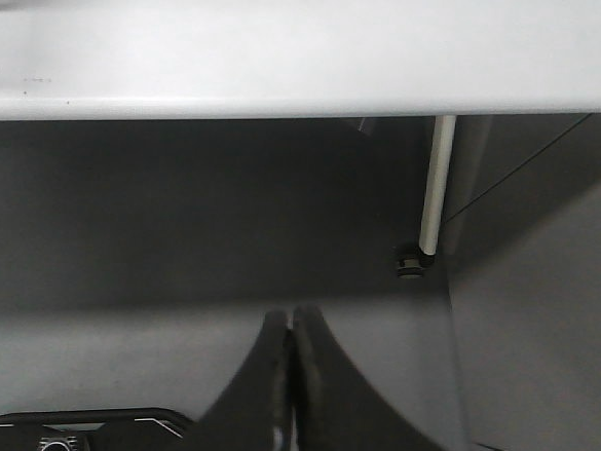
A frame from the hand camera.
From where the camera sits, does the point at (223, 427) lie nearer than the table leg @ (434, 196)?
yes
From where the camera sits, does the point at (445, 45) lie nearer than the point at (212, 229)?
yes
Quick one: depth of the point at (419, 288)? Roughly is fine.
I'd estimate 113 cm.
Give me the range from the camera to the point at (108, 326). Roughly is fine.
The depth is 106 cm.
